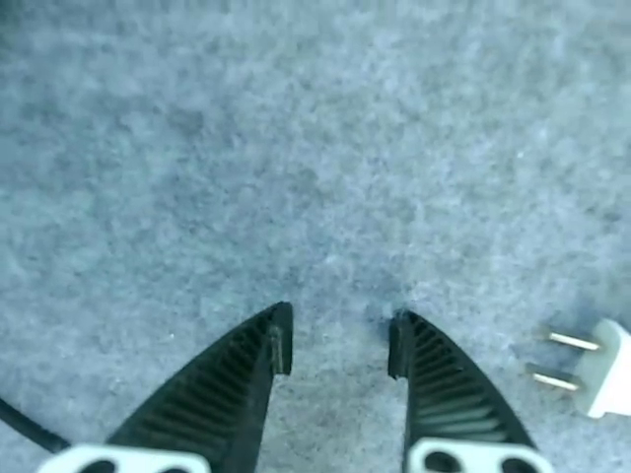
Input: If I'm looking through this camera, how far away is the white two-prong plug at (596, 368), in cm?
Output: It's about 11.3 cm away.
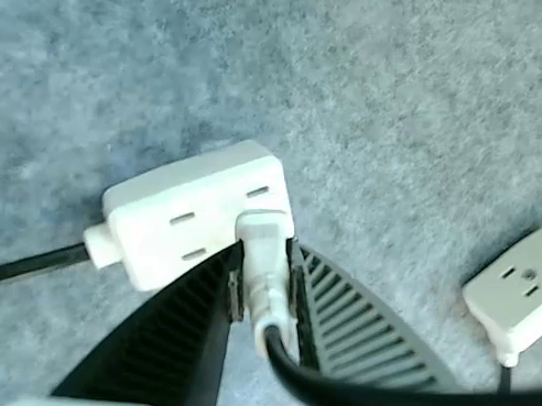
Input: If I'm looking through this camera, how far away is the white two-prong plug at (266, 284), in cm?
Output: It's about 11.3 cm away.
